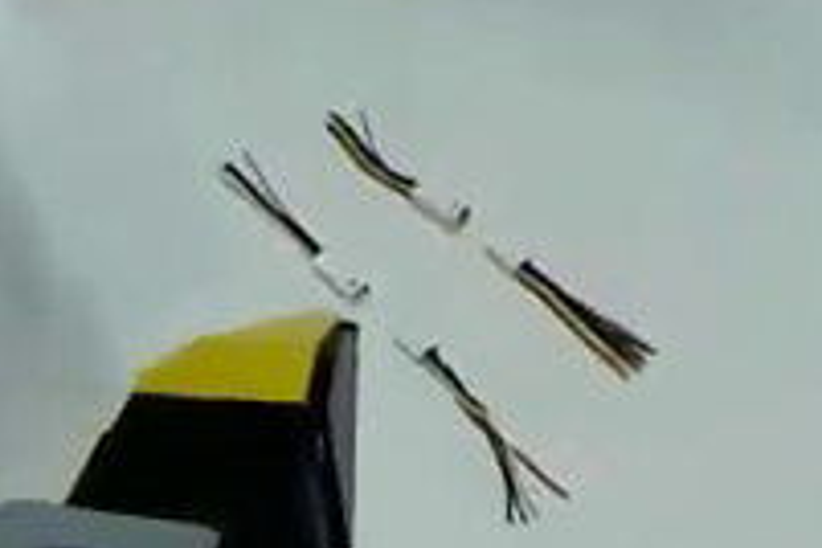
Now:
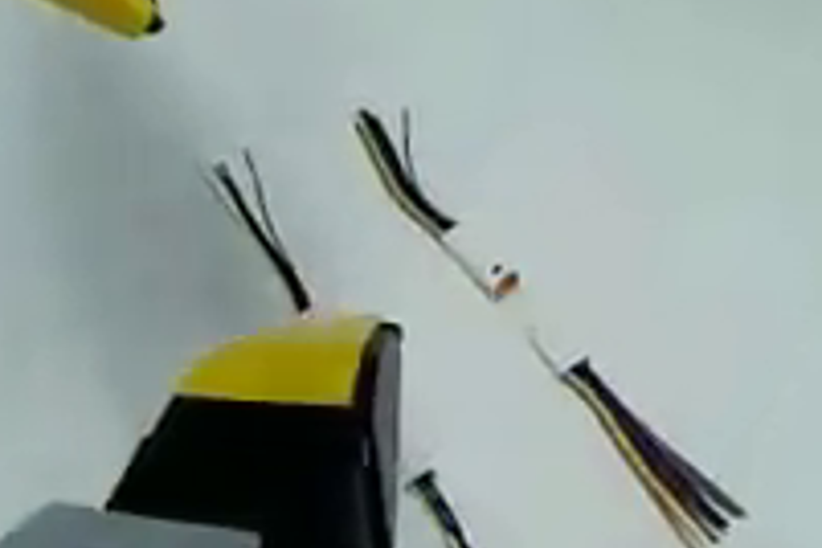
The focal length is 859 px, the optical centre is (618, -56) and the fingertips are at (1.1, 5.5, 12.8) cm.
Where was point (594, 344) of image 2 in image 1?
[530, 253]
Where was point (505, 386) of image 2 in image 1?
[471, 289]
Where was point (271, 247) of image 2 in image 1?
[281, 214]
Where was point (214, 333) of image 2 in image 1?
[211, 307]
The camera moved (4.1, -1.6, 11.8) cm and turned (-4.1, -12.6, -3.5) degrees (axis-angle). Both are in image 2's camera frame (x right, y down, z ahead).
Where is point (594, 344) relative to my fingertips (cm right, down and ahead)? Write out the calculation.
Match in image 1: (530, 253)
Lens distortion: too large to triangulate
Estimated depth ≈ 24.1 cm
Right of the camera ≈ -0.7 cm
Down from the camera ≈ 12.2 cm
Offset = (right, down, depth) - fingertips = (-0.7, 12.2, 24.1) - (1.1, 5.5, 12.8) = (-1.8, 6.7, 11.3) cm
Is that point where the fingertips would close? no
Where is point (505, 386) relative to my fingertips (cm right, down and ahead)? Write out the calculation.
Match in image 1: (471, 289)
Lens distortion: too large to triangulate
Estimated depth ≈ 22.8 cm
Right of the camera ≈ -3.4 cm
Down from the camera ≈ 13.1 cm
Offset = (right, down, depth) - fingertips = (-3.4, 13.1, 22.8) - (1.1, 5.5, 12.8) = (-4.5, 7.6, 10.0) cm
Is that point where the fingertips would close? no
